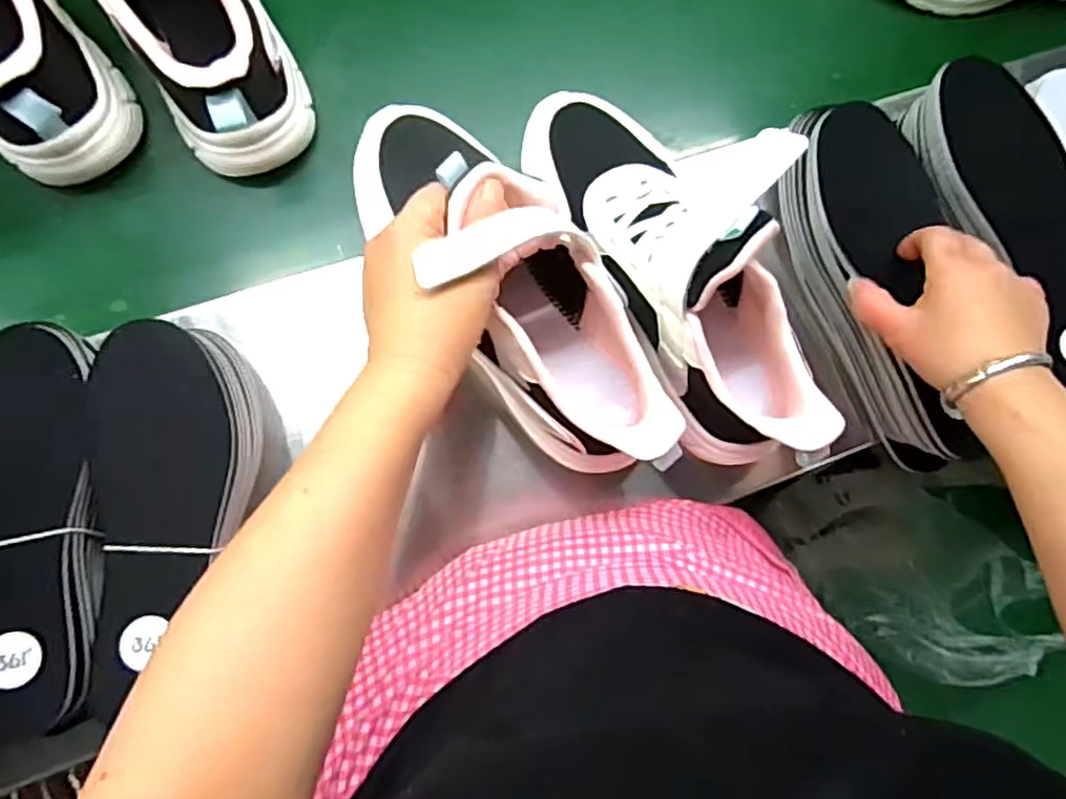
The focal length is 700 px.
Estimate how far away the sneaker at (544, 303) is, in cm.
39.3
